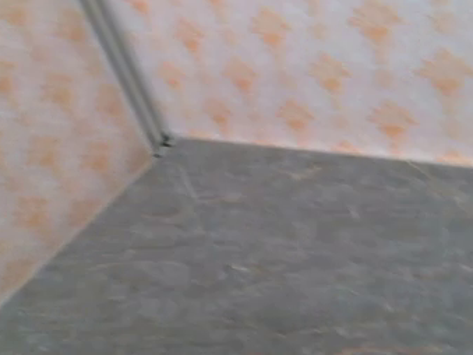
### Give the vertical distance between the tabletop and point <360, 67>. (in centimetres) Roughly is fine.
11 centimetres

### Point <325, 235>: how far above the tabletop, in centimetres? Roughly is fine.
0 centimetres

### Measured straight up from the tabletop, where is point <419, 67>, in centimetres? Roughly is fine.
10 centimetres

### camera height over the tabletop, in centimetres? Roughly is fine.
39 centimetres

